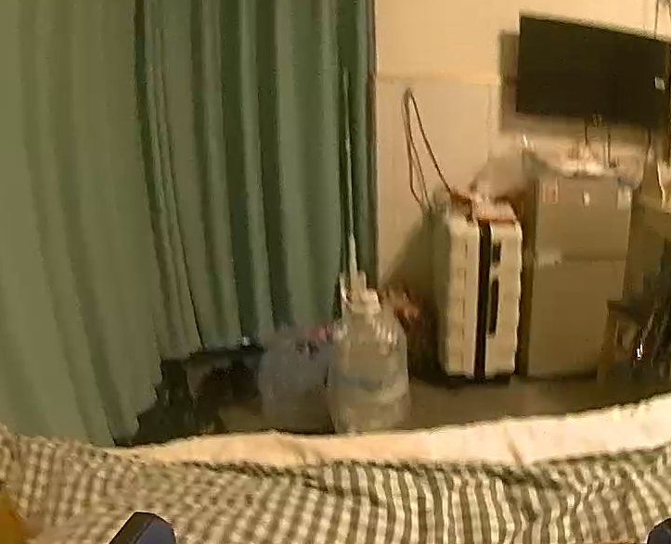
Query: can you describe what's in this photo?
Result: it's a view over a bed into a dim room with long curtains on the left. on the floor there's a big clear plastic bottle, a hard-shell suitcase and a small two-door fridge. a flat black tv is up on the wall at the right.
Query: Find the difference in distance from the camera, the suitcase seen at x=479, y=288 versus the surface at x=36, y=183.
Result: 67 centimeters
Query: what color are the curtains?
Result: green
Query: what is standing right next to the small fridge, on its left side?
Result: a pale suitcase is standing just to the left of the fridge.
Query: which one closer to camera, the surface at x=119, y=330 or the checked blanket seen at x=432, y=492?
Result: The checked blanket seen at x=432, y=492
